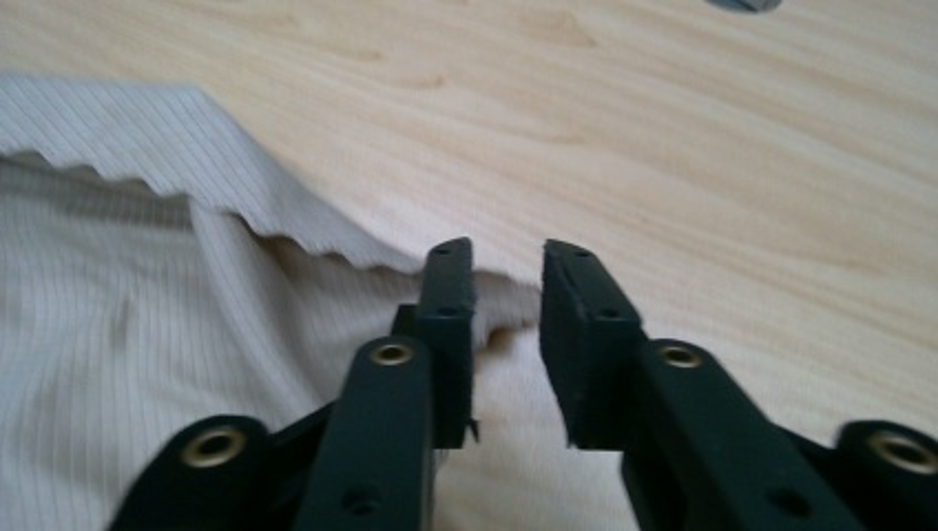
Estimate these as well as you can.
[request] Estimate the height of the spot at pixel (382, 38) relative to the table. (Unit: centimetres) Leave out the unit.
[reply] 0.0
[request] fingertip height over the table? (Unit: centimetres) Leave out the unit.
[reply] 3.9
